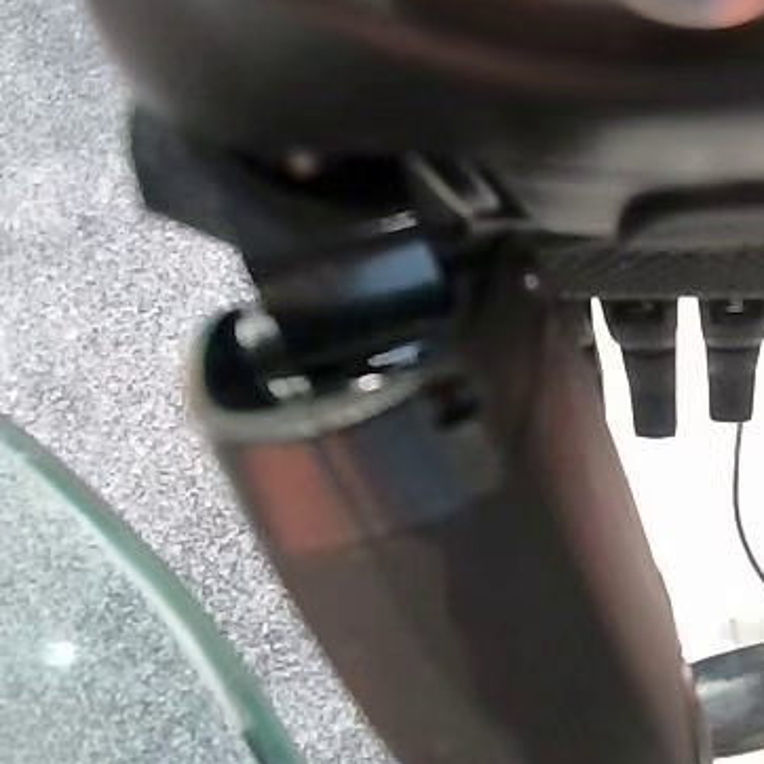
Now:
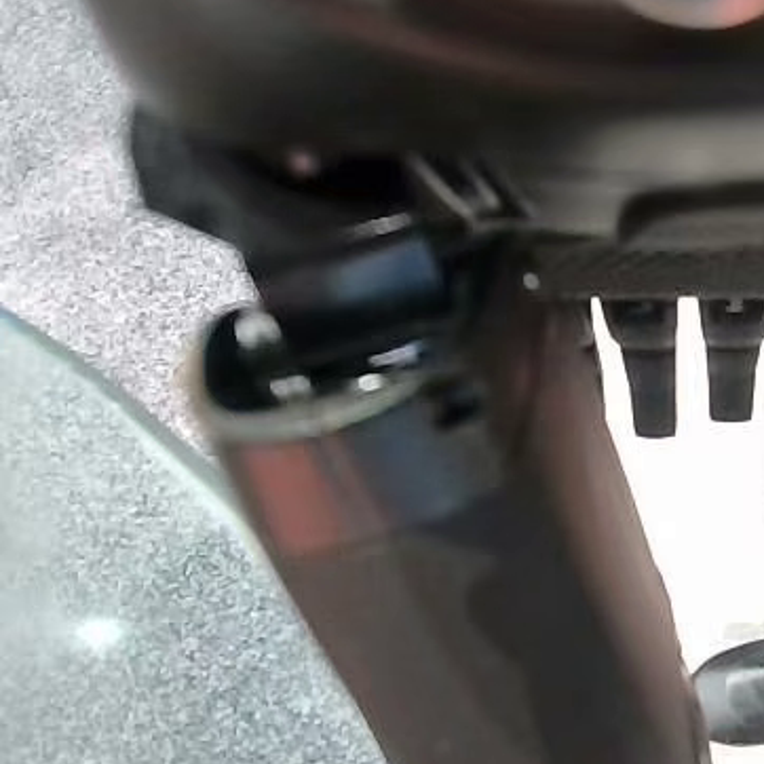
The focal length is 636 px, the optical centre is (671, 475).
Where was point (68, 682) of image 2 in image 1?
[20, 711]
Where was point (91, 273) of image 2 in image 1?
[43, 289]
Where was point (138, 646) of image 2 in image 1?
[92, 672]
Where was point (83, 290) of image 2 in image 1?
[35, 306]
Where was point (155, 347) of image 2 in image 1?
[109, 364]
